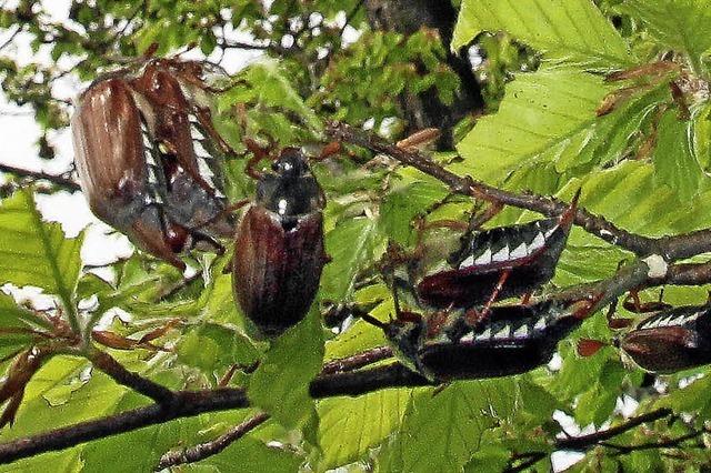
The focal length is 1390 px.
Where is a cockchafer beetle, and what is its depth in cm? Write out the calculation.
Position in the image: (483, 340)
Opposite edges: (394, 349), (590, 313)
Size in pixels = √((590 - 394)² + (349 - 313)²) = 199 px
Physical size ≈ 2.5 cm
Depth = focal length × physical size / size in pixels = 1390 × 2.5 / 199 = 17.5 cm
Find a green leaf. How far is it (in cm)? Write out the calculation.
Position in the image: (532, 122)
Opposite edges: (454, 171), (601, 79)
Size in pixels = √((601 - 454)² + (171 - 79)²) = 173 px
Physical size ≈ 2.6 cm
Depth = focal length × physical size / size in pixels = 1390 × 2.6 / 173 = 20.9 cm
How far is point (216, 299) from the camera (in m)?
0.189
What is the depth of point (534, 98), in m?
0.213
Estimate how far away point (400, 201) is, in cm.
20.2
